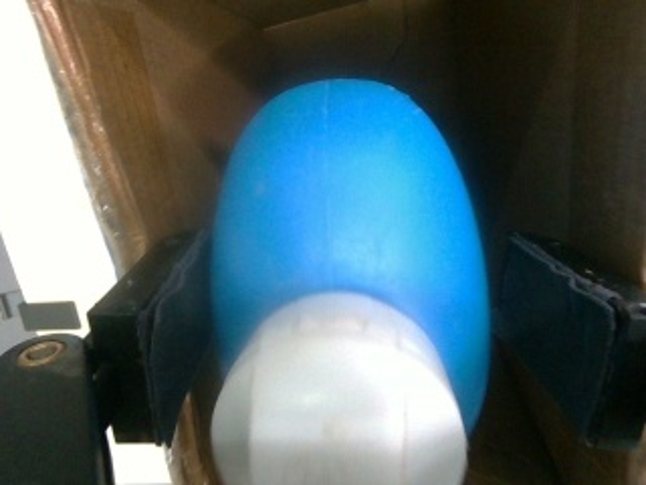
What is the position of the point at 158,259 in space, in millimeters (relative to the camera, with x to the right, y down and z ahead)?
(-29, 3, 77)

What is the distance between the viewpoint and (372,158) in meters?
0.074

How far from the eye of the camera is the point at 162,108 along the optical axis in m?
0.102

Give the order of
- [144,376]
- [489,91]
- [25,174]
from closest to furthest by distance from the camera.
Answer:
[144,376]
[489,91]
[25,174]

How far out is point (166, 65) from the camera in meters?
0.105

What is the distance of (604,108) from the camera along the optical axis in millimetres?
82

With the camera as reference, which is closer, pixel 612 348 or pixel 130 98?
pixel 612 348

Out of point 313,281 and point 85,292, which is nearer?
point 313,281

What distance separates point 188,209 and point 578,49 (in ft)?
0.309

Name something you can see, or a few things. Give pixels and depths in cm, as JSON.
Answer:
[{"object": "cardboard box", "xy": [576, 132], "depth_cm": 9.4}]

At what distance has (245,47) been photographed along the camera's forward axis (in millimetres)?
175

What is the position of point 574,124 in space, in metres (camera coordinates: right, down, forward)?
(0.054, -0.025, 0.095)

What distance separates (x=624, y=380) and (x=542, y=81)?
7.7 centimetres

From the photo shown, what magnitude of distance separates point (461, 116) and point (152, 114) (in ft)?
0.500

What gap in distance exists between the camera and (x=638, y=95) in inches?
2.81

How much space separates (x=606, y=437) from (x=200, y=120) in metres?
0.116

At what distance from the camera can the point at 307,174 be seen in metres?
0.074

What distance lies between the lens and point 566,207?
0.289ft
